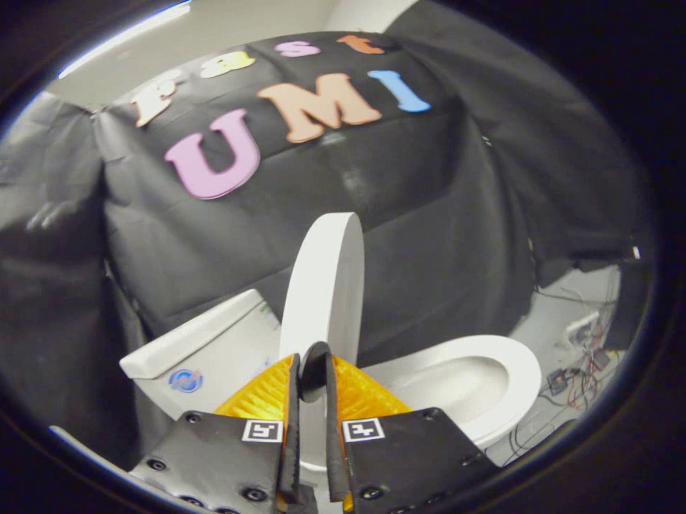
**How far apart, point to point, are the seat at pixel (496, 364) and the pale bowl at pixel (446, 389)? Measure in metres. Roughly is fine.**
0.12 m

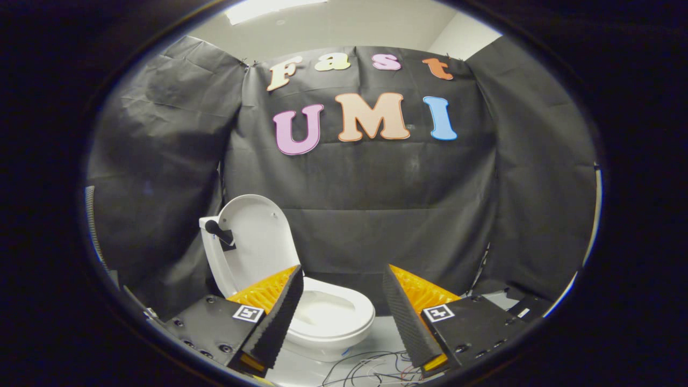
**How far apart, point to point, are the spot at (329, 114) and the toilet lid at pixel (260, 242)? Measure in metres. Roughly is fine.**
0.74 m

